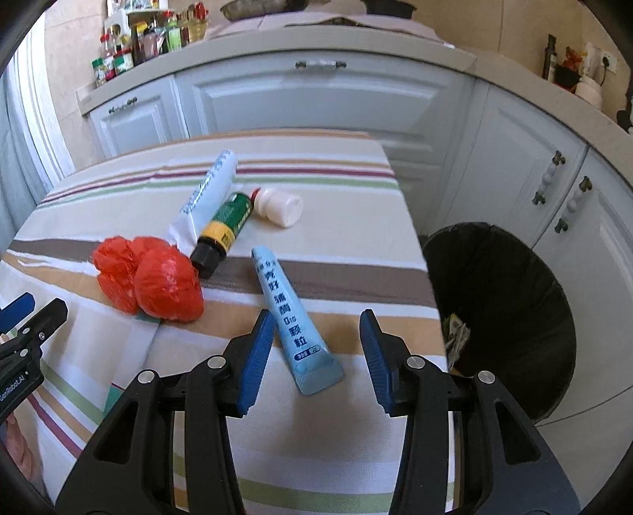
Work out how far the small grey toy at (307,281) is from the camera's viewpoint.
I don't see the small grey toy anywhere in the frame.
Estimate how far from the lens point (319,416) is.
10.0cm
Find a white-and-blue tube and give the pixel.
(207,186)
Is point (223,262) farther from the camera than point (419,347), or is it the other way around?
point (223,262)
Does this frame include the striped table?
yes
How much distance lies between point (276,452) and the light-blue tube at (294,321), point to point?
6.9cm
